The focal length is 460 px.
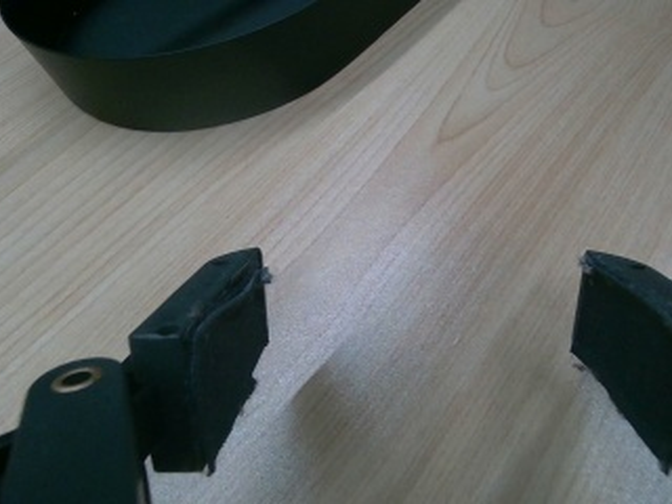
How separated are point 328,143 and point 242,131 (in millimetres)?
34

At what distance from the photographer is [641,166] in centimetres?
13.2

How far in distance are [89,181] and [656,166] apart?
0.622 feet

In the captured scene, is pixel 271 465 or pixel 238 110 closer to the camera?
pixel 271 465

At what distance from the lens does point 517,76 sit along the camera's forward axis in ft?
0.53

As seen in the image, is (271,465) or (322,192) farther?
(322,192)

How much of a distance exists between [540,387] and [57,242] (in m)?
0.15

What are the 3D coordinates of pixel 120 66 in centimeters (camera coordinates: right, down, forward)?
(-7.1, -6.1, 15.6)

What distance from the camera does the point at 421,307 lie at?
0.12m

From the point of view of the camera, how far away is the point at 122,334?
0.13 metres

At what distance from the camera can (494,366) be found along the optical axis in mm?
109

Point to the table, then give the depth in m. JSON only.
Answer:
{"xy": [519, 135], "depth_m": 0.147}

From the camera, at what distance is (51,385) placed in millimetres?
65

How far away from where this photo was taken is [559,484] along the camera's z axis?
3.67 inches

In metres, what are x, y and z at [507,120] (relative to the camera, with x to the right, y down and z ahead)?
(0.059, -0.045, 0.151)

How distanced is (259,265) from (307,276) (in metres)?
0.04

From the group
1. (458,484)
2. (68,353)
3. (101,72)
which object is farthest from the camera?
(101,72)

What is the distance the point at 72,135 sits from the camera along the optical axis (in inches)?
7.27
